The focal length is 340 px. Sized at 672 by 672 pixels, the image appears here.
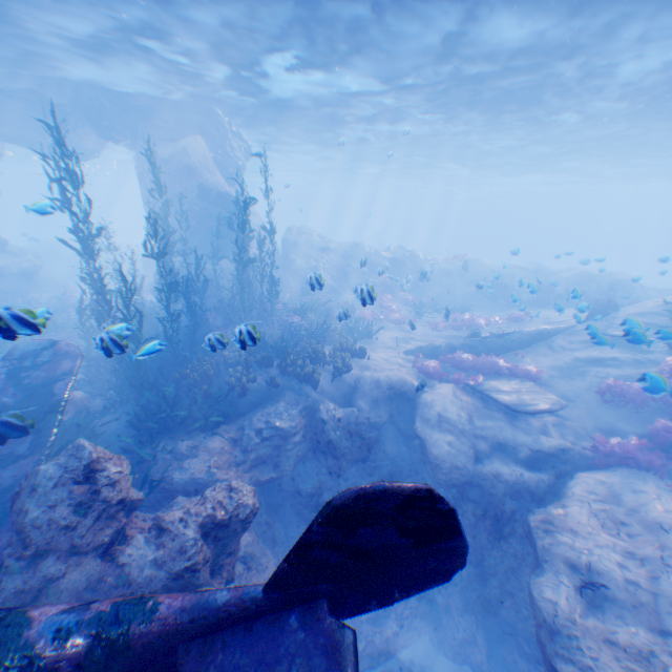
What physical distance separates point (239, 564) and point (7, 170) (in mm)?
82563

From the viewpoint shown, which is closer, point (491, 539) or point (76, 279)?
point (491, 539)

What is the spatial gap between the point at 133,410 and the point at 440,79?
19.8 m

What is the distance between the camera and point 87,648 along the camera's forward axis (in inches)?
121

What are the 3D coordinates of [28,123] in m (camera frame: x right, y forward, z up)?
(-18.78, 20.55, 13.00)

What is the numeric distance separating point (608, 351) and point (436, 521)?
14468 mm

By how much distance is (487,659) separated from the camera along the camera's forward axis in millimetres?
10281

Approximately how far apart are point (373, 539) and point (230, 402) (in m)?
8.33

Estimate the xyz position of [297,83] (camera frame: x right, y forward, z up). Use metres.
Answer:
(-2.03, 17.83, 13.40)

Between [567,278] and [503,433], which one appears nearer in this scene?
[503,433]

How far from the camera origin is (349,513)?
9.59ft

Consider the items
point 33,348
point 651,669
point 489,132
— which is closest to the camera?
point 651,669

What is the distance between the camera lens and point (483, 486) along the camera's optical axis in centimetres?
991

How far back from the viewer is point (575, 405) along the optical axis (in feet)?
38.8

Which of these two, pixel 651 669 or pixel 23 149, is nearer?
pixel 651 669

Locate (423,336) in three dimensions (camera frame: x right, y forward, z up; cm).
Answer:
(490, 1880, -3)

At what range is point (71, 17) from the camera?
1254 centimetres

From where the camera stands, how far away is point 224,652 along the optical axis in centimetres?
306

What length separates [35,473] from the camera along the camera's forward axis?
4.96 metres

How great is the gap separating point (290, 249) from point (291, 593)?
79.7ft

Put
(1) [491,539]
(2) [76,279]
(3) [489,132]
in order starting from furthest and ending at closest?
(2) [76,279] > (3) [489,132] > (1) [491,539]

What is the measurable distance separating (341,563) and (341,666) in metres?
0.73

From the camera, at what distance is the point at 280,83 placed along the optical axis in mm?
17891
